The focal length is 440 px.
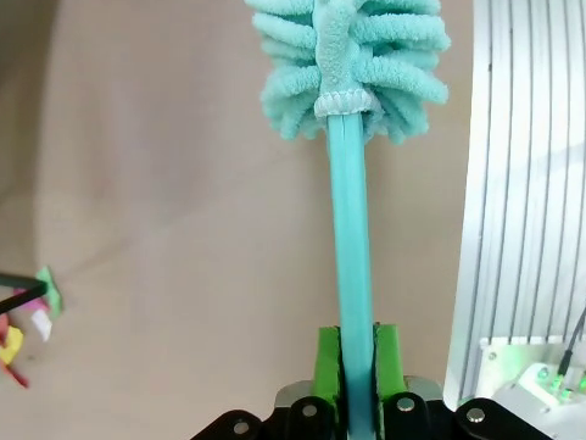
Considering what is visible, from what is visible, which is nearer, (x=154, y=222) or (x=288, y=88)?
(x=288, y=88)

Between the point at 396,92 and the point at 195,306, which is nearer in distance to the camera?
the point at 396,92

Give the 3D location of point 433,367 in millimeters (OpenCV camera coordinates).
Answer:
(132, 141, 391)

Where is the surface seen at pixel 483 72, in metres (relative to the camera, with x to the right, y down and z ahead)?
(0.243, -0.193, 0.514)

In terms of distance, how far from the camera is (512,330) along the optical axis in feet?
1.730

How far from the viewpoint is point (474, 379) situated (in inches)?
20.97

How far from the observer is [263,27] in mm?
124

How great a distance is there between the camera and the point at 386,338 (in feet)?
0.439

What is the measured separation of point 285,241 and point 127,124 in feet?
0.592

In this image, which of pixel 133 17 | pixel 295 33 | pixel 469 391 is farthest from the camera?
pixel 469 391

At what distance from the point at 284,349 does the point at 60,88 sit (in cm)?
33.1

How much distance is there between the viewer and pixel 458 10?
0.364 m

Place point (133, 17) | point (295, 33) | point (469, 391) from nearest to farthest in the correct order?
point (295, 33) < point (133, 17) < point (469, 391)

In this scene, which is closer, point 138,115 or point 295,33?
point 295,33

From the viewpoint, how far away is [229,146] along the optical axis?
0.380 m

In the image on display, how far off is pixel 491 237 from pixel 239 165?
1.106 feet

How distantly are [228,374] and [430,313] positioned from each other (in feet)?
0.646

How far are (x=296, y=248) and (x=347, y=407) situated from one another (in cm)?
26.0

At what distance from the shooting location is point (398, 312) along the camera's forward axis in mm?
388

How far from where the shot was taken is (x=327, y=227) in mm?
383

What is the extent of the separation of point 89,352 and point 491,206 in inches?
19.50

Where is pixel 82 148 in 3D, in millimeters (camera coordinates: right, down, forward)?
(-200, -68, 384)

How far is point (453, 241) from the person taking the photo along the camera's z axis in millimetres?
381
